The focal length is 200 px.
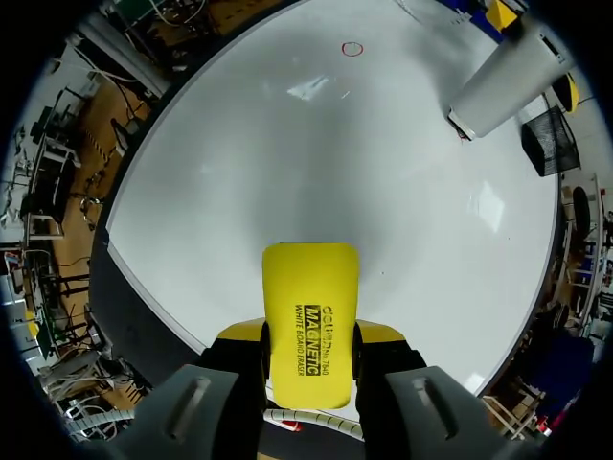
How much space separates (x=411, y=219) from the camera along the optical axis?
0.157 meters

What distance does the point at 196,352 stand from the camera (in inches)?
6.37

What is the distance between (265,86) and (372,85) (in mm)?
109

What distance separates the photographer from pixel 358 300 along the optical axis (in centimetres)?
15.9

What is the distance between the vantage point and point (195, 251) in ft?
0.532

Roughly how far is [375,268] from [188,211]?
0.574 ft

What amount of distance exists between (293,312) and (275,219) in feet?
0.280

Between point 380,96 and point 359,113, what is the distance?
3.6cm

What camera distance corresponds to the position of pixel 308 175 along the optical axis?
160 millimetres

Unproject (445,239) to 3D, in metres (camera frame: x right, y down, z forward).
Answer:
(0.123, 0.004, 0.156)

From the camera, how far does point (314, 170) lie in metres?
0.160

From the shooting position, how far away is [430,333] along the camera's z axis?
0.510ft

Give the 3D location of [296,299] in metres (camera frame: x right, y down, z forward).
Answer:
(-0.007, 0.032, 0.095)

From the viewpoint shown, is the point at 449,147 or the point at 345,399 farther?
the point at 449,147

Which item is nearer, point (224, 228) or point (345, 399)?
point (345, 399)

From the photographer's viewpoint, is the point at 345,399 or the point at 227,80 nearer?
the point at 345,399

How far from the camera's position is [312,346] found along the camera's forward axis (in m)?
0.092

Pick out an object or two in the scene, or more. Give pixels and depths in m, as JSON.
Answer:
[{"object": "yellow block-shaped eraser", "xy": [311, 297], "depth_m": 0.095}]
